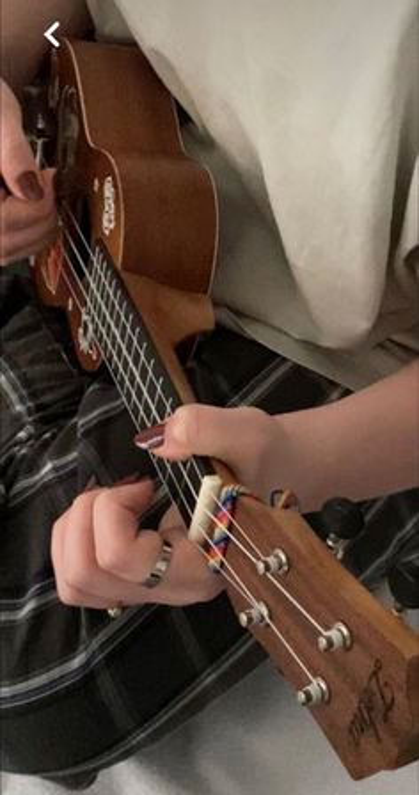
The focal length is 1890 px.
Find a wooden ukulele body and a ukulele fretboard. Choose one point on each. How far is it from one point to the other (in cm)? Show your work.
Wooden ukulele body: at (126, 194), depth: about 130.0 cm
Ukulele fretboard: at (135, 371), depth: about 125.4 cm
Gap across the image: about 12.3 cm
Depth gap = 130.0 - 125.4 = 4.6 cm
Straight-line distance = sqrt(gap across the image^2 + depth gap^2) = sqrt(12.3^2 + 4.6^2) = 13.1 cm
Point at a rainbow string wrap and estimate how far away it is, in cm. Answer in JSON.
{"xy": [222, 526], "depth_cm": 106.9}
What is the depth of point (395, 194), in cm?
118.9
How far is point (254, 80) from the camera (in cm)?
124.8
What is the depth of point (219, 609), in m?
1.32
